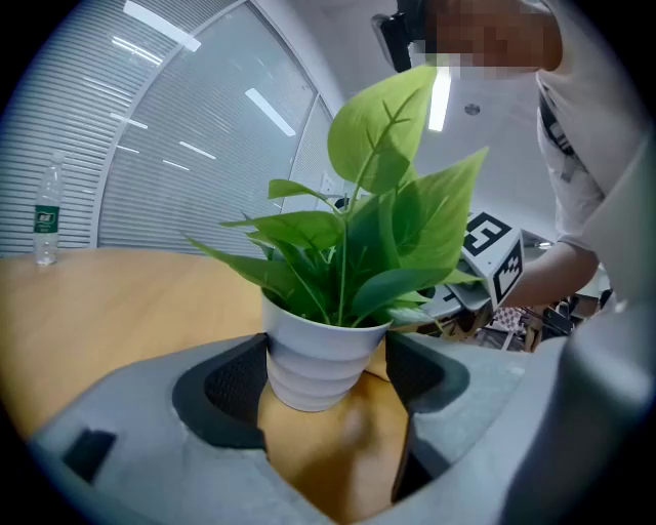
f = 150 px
Question: Measure how much further back the point at [423, 170] is relative to the point at [278, 209]. Tell me briefly.
Answer: The point at [423, 170] is 144.8 cm farther back.

Question: Measure how much further back the point at [231, 177] is relative to the point at [237, 293]. Tell me briefly.
Answer: The point at [231, 177] is 43.8 cm farther back.

Question: Measure how much further back the point at [438, 161] is relative to the point at [235, 309]. Tell me briefly.
Answer: The point at [438, 161] is 219.1 cm farther back.

Question: Let me know whether the point at [302, 196] is farther from the camera than 70 cm.
Answer: yes

Question: Distance of the point at [278, 209] relative to the point at [423, 170]? Tell me briefly.
Answer: They're about 309.0 cm apart.

Question: What is the distance between the point at [438, 161] and the point at [302, 196], measured point to point? Tell me briefly.
Answer: ~299.2 cm

Question: Calculate the distance from the point at [231, 177] to the point at [237, 293]. Tell me briefly.
Answer: It comes to 79.5 cm.

